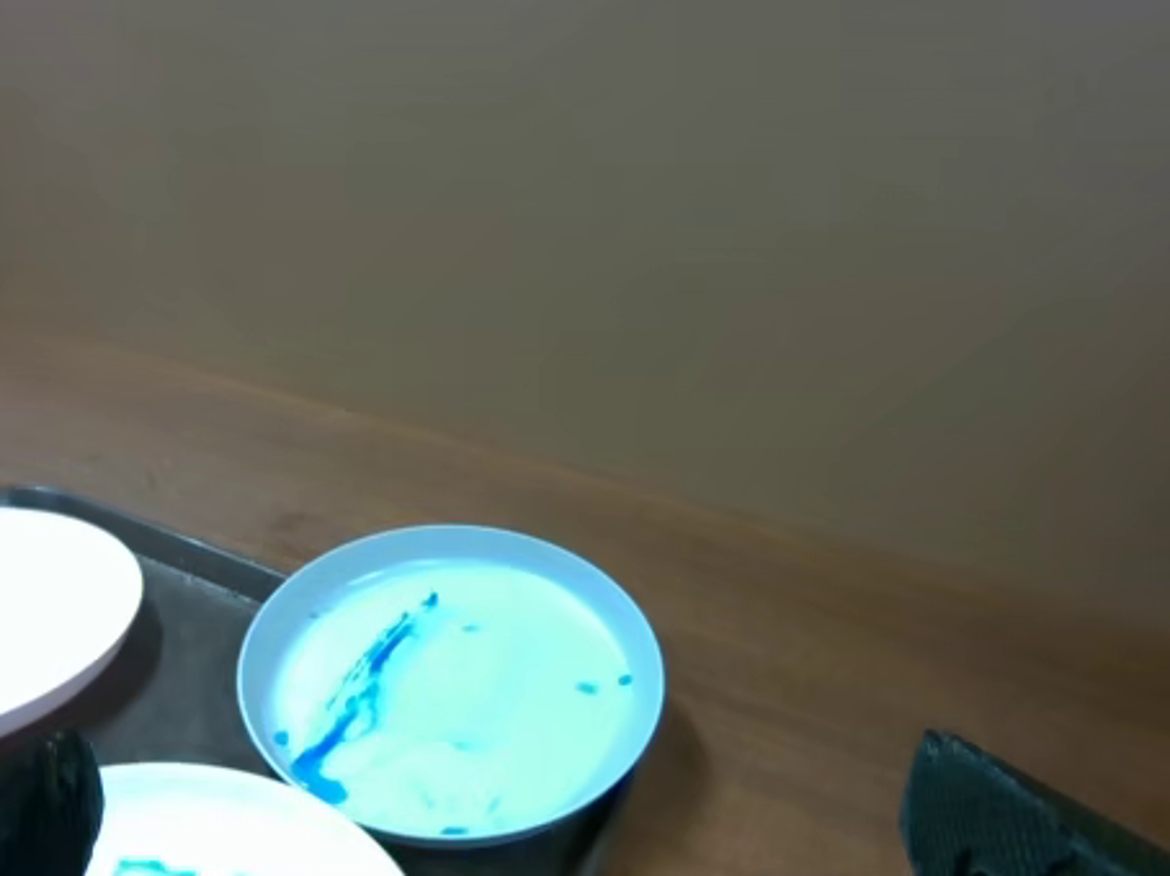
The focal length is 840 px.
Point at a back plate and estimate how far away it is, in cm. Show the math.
Location: (452, 681)
Endpoints: (238, 685), (663, 685)
Apparent size = 663 - 238 = 425 px
Real size ≈ 18.0 cm
Distance = focal length × real size / apparent size = 840 × 18.0 / 425 = 35.6 cm
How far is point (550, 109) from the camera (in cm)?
56.4
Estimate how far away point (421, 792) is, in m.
0.326
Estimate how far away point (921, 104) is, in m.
0.482
